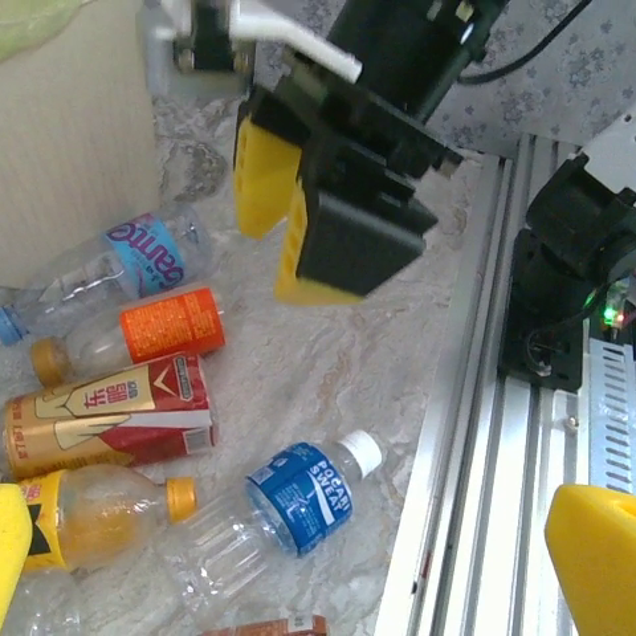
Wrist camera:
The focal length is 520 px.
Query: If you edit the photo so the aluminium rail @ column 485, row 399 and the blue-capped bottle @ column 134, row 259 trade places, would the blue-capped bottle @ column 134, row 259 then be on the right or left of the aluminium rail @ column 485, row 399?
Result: Right
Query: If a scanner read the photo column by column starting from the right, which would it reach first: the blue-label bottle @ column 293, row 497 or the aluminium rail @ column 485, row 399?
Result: The aluminium rail
